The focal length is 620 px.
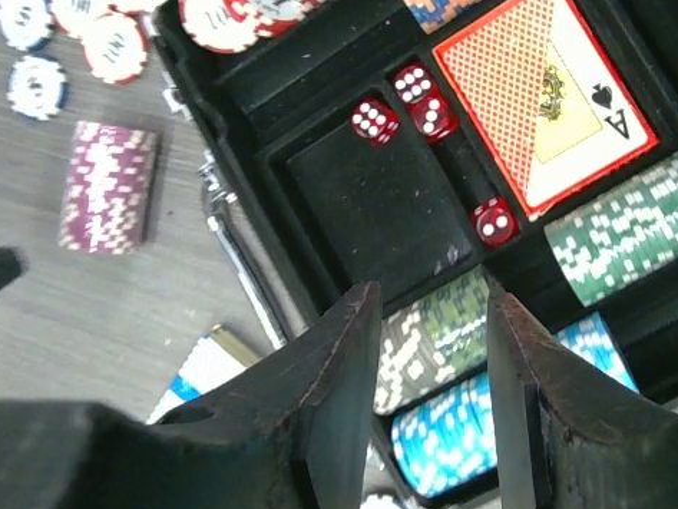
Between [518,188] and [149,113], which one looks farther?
[149,113]

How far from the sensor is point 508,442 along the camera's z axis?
93mm

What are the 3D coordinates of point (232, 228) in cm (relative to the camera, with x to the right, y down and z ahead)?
(-5.7, -1.5, 35.7)

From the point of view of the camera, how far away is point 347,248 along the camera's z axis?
0.327 meters

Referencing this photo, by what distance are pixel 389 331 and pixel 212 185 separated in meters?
0.133

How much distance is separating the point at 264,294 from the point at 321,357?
0.251 m

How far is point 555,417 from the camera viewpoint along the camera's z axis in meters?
0.070

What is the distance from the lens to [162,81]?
37.0 centimetres

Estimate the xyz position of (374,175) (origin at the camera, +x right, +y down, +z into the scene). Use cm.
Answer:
(1.9, -4.1, 31.9)

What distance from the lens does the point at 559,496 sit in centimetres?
5.8

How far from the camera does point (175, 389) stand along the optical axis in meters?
0.354

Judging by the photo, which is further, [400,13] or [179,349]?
[179,349]

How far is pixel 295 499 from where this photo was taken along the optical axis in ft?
0.227

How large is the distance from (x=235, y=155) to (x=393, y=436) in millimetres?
153

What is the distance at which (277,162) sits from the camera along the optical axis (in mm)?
329

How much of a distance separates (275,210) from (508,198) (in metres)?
0.114

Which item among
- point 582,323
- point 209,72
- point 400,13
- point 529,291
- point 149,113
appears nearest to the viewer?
point 582,323

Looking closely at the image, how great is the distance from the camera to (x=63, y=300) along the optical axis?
40.5cm

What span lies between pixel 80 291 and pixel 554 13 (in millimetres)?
311

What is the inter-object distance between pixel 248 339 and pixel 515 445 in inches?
11.23

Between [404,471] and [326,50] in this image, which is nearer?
[404,471]

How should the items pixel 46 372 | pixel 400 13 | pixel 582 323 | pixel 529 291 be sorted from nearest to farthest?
pixel 582 323 < pixel 529 291 < pixel 400 13 < pixel 46 372

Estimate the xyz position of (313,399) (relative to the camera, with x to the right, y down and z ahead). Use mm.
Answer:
(-3, 19, 82)
